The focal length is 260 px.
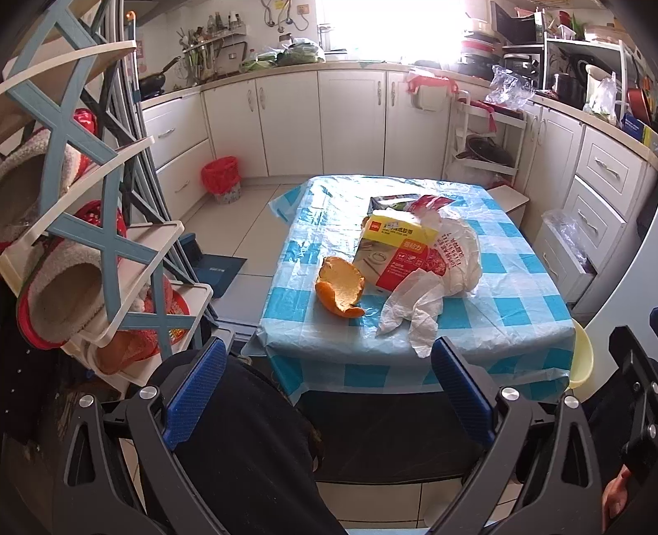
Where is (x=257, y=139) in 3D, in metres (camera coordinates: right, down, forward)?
(-0.437, -0.780, 1.378)

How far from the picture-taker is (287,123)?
129.6 centimetres

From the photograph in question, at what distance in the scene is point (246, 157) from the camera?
146.3 centimetres

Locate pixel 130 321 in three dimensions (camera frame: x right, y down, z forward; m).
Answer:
(-0.270, 0.073, 0.264)

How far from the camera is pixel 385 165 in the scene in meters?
1.402

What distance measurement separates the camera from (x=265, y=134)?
4.436ft

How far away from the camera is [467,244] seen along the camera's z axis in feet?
1.070

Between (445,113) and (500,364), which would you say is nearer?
(500,364)

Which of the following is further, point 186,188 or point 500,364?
point 186,188

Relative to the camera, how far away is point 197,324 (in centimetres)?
43.8

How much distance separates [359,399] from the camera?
2.049ft

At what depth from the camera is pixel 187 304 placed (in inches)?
18.16

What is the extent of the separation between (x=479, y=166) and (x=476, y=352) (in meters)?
1.147

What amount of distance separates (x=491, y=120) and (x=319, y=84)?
0.893 meters

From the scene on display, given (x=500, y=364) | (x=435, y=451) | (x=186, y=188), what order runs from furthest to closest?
(x=186, y=188) → (x=435, y=451) → (x=500, y=364)

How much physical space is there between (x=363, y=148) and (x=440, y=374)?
146.0 cm

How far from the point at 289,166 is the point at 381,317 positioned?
1403 millimetres

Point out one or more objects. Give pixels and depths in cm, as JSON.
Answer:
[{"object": "checked worktop", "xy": [515, 288], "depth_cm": 33.5}]
